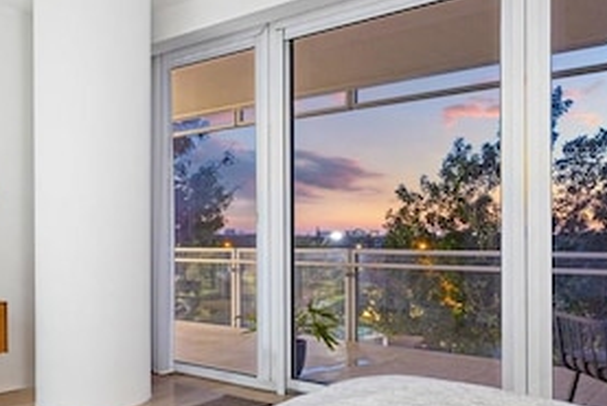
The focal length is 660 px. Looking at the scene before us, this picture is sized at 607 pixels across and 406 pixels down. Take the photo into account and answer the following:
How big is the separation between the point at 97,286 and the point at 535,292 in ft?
8.17

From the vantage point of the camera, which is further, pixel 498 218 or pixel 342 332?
pixel 342 332

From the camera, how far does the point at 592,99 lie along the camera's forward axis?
3307mm

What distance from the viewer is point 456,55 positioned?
149 inches

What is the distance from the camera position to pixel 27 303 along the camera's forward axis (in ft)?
14.9

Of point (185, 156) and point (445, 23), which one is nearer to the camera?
point (445, 23)

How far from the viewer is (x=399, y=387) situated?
86.5 inches

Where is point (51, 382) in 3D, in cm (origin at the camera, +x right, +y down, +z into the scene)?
(-157, 112, 390)

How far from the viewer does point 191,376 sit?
191 inches

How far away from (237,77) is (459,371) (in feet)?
8.24

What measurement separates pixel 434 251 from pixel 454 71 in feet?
3.32

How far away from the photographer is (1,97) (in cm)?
445

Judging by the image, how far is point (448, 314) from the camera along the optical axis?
3773mm

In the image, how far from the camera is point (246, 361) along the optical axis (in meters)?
4.66

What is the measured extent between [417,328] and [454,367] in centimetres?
32

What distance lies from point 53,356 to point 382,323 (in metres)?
2.05

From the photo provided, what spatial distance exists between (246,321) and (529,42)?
100 inches

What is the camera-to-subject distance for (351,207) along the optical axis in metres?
4.18

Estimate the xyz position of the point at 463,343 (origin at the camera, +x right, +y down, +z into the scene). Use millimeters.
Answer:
(879, 789, 3698)

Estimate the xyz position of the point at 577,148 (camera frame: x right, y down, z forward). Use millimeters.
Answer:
(1326, -259, 3344)

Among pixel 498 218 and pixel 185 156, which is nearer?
pixel 498 218
